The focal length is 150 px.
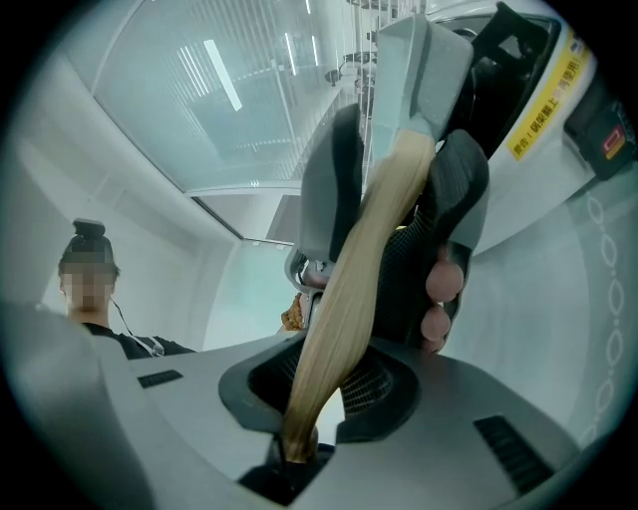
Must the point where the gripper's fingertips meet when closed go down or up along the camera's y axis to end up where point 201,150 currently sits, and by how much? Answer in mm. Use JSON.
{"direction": "up", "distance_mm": 635}

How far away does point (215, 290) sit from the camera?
1.828 m

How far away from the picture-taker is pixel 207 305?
1799mm

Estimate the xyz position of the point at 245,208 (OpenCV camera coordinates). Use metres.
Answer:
(-0.945, -0.592, 1.765)

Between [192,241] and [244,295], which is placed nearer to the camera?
[244,295]

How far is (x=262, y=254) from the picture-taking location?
5.678 ft

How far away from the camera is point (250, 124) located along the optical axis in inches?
19.12

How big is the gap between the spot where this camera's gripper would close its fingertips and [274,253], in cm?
169.0

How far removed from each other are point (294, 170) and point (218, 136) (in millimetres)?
424

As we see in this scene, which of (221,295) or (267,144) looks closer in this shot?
(267,144)

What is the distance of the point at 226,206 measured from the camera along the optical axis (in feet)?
4.744

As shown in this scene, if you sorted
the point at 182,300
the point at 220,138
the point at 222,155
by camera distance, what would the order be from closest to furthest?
the point at 220,138
the point at 222,155
the point at 182,300

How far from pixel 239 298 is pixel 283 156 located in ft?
5.171

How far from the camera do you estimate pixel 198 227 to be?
1.697 meters

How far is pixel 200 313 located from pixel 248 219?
1547 mm

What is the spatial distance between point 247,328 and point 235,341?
9.41 inches

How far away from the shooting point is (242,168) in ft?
2.393

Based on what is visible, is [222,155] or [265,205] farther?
[265,205]

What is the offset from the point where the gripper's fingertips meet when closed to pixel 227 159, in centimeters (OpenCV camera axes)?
(-50.0, -57.9, 56.7)

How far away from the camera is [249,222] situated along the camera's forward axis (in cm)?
186.3

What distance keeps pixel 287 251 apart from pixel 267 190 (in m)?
0.930

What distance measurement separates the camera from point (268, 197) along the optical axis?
2.131 m

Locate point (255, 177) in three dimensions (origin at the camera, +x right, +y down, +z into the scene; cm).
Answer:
(-37.4, -45.1, 78.4)

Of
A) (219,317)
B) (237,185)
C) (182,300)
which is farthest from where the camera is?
(182,300)

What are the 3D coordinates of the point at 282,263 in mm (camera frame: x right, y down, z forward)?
(-419, 96, 1666)

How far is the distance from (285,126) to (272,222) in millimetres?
1625
